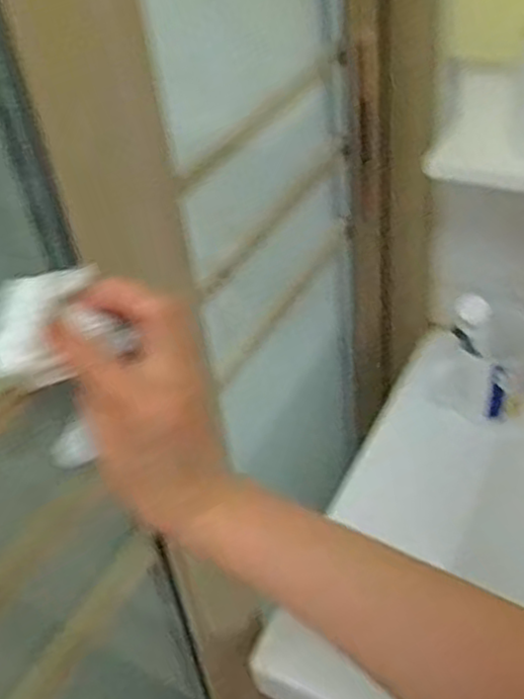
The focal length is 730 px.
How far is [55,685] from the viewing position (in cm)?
115.8

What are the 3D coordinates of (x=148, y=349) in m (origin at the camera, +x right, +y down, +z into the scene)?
(-0.058, -0.001, 0.375)

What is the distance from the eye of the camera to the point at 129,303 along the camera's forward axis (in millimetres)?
376

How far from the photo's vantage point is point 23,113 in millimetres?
337

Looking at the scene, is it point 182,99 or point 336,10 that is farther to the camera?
point 182,99

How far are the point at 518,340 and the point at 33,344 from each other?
2.199ft

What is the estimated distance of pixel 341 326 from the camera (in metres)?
0.935

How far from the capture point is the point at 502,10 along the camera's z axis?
66.2cm

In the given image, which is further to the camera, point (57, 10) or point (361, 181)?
point (361, 181)

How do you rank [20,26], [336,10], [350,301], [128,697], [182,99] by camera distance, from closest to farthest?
[20,26], [336,10], [182,99], [350,301], [128,697]

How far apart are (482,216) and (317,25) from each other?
0.292m

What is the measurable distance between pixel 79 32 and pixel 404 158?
0.593 metres

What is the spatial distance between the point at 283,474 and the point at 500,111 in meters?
0.516

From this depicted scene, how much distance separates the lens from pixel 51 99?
13.18 inches

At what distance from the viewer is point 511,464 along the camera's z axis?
0.941 m

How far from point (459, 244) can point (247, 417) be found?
34.0cm

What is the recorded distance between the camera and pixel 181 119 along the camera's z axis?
832mm

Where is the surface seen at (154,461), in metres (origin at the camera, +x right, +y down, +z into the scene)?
(-0.055, 0.056, 0.383)

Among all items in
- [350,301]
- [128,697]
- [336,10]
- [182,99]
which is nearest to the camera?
[336,10]

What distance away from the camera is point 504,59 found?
2.262 feet

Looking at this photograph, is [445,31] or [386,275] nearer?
[445,31]

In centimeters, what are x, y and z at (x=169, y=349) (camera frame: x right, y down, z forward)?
(-4.7, -0.1, 37.8)

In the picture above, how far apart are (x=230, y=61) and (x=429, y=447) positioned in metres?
0.555
